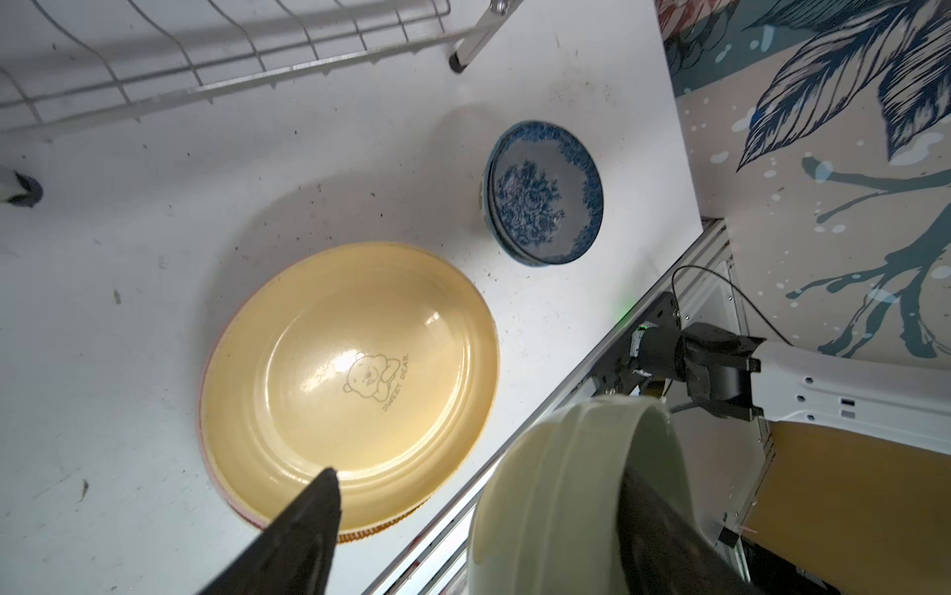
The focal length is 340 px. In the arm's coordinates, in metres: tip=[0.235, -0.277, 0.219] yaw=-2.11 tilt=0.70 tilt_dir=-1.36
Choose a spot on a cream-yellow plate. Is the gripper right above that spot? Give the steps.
Cream-yellow plate: at (351, 375)
Spot straight below the gripper: (343, 362)
Offset right in the image ≈ 0.006 m
Offset up in the image ≈ -0.010 m
Image right, in the arm's axes = (cos(yaw), sin(yaw)) = (cos(-2.11), sin(-2.11)) = (-0.513, -0.858)
Image up, in the arm's axes = (-sin(yaw), cos(yaw)) = (0.858, -0.513)
Move = offset right × image right + offset up × image up = 0.006 × (-0.513, -0.858) + (-0.010) × (0.858, -0.513) = (-0.012, 0.000) m
New position = tip + move = (0.235, -0.277) + (-0.012, 0.000) = (0.223, -0.277) m
Distance to move = √((-0.012)² + 0.000²) = 0.012 m
Lined up (within 0.02 m)? 0.012 < 0.02, so yes
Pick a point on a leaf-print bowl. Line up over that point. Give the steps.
Leaf-print bowl: at (543, 197)
Spot straight below the gripper: (343, 362)
Offset right in the image ≈ 0.195 m
Offset up in the image ≈ 0.135 m
Image right, in the arm's axes = (cos(yaw), sin(yaw)) = (cos(-2.11), sin(-2.11)) = (-0.513, -0.858)
Image up, in the arm's axes = (-sin(yaw), cos(yaw)) = (0.858, -0.513)
Move = offset right × image right + offset up × image up = 0.195 × (-0.513, -0.858) + 0.135 × (0.858, -0.513) = (0.016, -0.237) m
New position = tip + move = (0.235, -0.277) + (0.016, -0.237) = (0.251, -0.514) m
Distance to move = √(0.016² + (-0.237)²) = 0.238 m
Lined up before moving (within 0.02 m)? 0.238 ≥ 0.02, so no
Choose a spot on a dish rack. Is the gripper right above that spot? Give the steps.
Dish rack: at (97, 60)
Spot straight below the gripper: (343, 362)
Offset right in the image ≈ -0.131 m
Offset up in the image ≈ 0.176 m
Image right, in the arm's axes = (cos(yaw), sin(yaw)) = (cos(-2.11), sin(-2.11)) = (-0.513, -0.858)
Image up, in the arm's axes = (-sin(yaw), cos(yaw)) = (0.858, -0.513)
Move = offset right × image right + offset up × image up = -0.131 × (-0.513, -0.858) + 0.176 × (0.858, -0.513) = (0.218, 0.022) m
New position = tip + move = (0.235, -0.277) + (0.218, 0.022) = (0.453, -0.255) m
Distance to move = √(0.218² + 0.022²) = 0.219 m
Lined up (within 0.02 m)? 0.219 ≥ 0.02, so no
